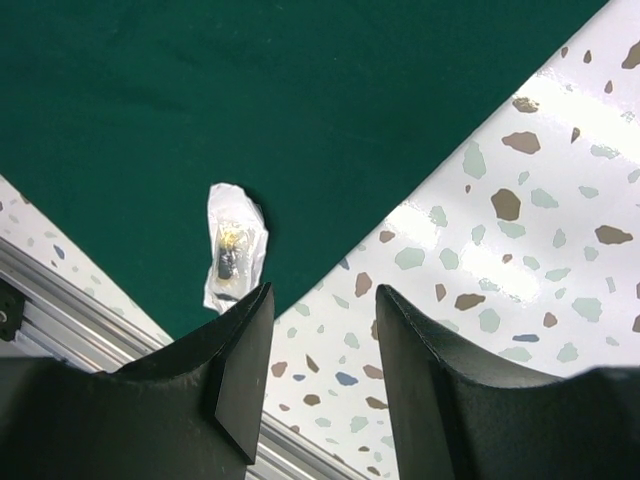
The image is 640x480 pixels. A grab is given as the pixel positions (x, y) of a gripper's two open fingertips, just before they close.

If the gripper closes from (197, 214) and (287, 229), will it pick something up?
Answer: Yes

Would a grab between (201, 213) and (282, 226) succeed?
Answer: Yes

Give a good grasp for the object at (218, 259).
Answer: [[191, 235], [287, 212]]

